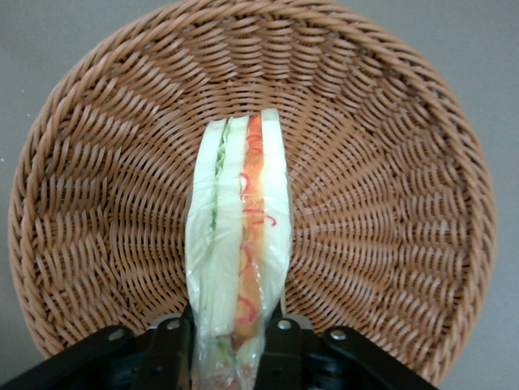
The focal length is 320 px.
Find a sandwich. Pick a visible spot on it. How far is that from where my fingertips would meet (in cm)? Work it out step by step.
Where the fingertips would meet: at (238, 300), depth ≈ 16.3 cm
Sandwich: at (238, 251), depth ≈ 13.7 cm
Ahead = object depth − fingertip depth = 13.7 − 16.3 = -2.6 cm
Right of the fingertips ≈ 0.2 cm
Down from the fingertips ≈ -3.0 cm
Total distance = √(ahead² + right² + down²) = √((-2.6)² + 0.2² + (-3.0)²) = 4.0 cm
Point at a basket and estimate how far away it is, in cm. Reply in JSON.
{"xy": [389, 163], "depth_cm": 22.9}
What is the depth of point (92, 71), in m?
0.177
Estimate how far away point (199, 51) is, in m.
0.196
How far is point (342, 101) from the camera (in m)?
0.220
